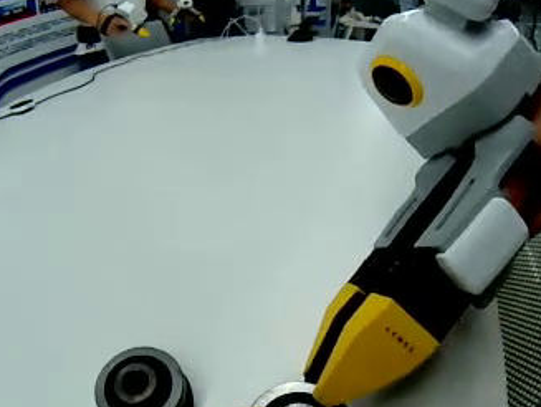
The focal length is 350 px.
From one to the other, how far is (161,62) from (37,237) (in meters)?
0.904

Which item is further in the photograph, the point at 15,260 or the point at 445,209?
the point at 15,260

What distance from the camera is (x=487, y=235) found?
9.5 centimetres

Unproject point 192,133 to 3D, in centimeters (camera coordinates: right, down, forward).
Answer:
(-9.5, -8.7, 41.6)

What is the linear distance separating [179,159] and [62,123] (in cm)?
34.2

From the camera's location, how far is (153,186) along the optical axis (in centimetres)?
30.6

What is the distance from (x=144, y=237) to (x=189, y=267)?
0.168ft

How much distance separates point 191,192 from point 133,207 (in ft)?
0.167

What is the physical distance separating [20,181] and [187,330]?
32.5 centimetres

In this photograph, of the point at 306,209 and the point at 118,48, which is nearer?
the point at 306,209

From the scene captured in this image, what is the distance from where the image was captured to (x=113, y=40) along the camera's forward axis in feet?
4.296

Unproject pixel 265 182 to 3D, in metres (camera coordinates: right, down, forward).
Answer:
(-0.004, -0.018, 0.303)

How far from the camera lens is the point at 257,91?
0.577 metres

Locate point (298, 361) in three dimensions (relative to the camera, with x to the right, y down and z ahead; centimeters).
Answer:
(1.3, 7.5, 15.4)

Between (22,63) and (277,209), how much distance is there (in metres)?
2.467

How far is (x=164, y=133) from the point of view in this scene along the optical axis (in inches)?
16.70

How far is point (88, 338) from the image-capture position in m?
0.165

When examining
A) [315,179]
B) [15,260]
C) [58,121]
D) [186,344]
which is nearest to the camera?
[186,344]

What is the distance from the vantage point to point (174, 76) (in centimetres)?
75.2

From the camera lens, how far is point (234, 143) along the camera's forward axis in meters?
0.382

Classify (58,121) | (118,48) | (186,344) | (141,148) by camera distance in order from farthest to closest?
(118,48) → (58,121) → (141,148) → (186,344)

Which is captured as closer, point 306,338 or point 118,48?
point 306,338

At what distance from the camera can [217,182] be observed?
30.4cm
